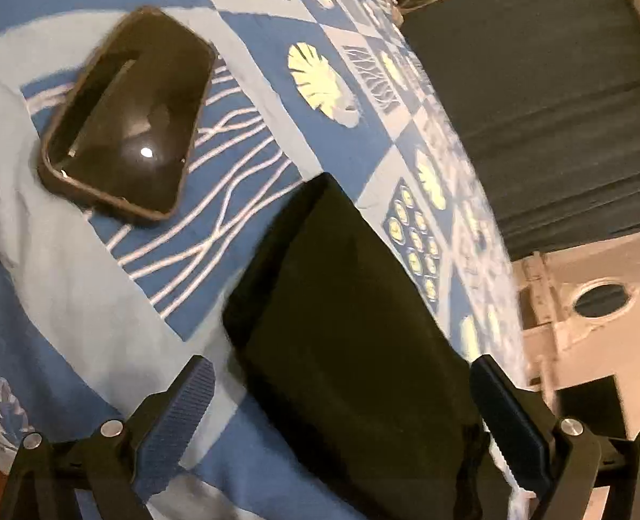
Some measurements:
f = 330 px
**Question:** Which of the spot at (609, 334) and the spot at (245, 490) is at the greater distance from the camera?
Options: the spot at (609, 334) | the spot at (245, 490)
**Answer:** the spot at (609, 334)

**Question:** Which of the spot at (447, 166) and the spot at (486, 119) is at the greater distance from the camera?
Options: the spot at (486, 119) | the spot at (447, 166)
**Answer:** the spot at (486, 119)

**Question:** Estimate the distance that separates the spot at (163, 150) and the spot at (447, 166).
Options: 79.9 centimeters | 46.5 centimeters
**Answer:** 79.9 centimeters

